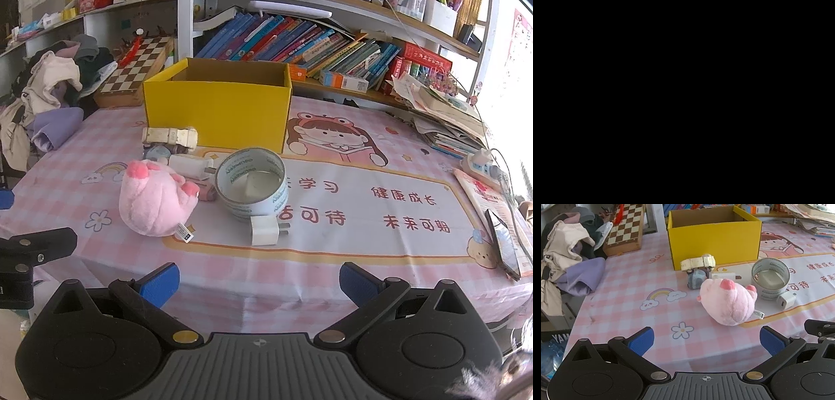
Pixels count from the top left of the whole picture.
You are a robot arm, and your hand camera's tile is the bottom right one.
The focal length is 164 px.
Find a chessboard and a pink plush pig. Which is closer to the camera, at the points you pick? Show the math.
Chessboard: at (627, 224), depth ≈ 54.0 cm
Pink plush pig: at (727, 302), depth ≈ 23.4 cm
Depths: 23.4 < 54.0
Closer: pink plush pig
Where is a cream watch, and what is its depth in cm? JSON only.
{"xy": [697, 262], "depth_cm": 34.4}
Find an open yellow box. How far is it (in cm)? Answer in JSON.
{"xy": [714, 239], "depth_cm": 38.6}
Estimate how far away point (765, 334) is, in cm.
12.4
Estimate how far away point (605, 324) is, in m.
0.288
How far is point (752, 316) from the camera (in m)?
0.297
